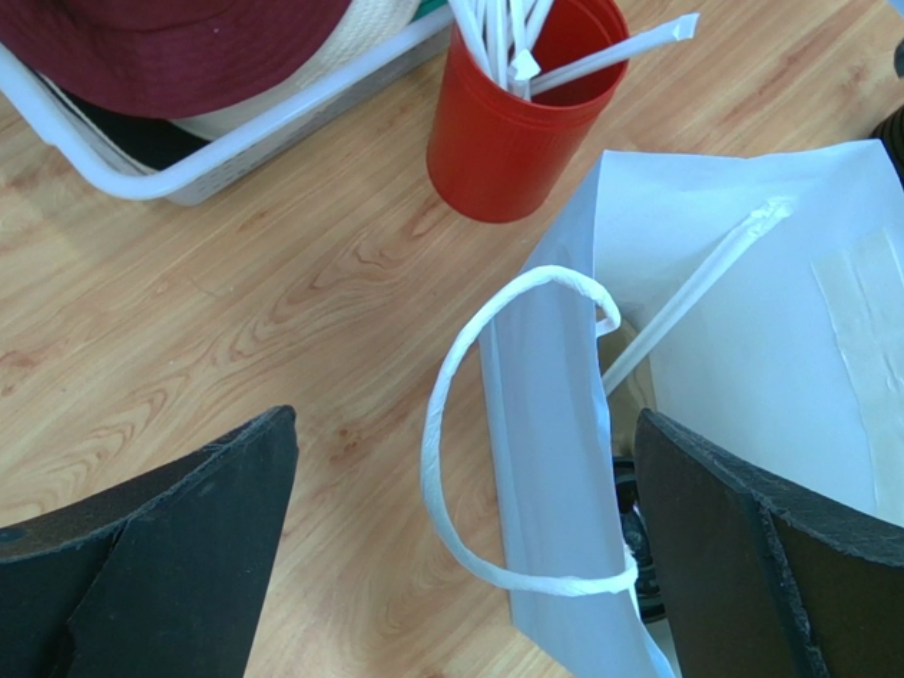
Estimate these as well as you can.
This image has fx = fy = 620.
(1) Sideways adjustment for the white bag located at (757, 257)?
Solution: From here, 144 mm right.
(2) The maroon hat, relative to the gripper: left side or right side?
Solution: For the maroon hat, it's left.
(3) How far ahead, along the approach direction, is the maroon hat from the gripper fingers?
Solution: 261 mm more.
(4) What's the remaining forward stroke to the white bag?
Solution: Close to 153 mm.
